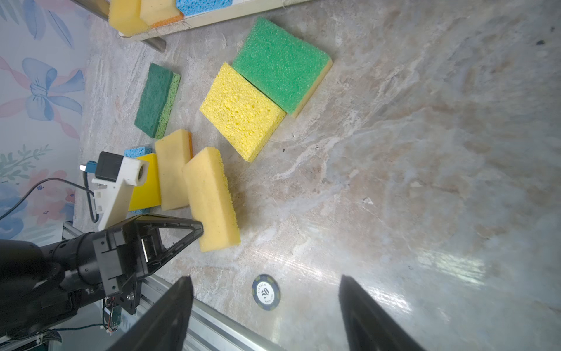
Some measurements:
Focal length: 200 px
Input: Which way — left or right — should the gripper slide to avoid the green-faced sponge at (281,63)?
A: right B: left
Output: B
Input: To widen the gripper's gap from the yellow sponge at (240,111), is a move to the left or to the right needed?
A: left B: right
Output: B
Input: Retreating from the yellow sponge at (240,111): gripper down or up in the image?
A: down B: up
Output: A
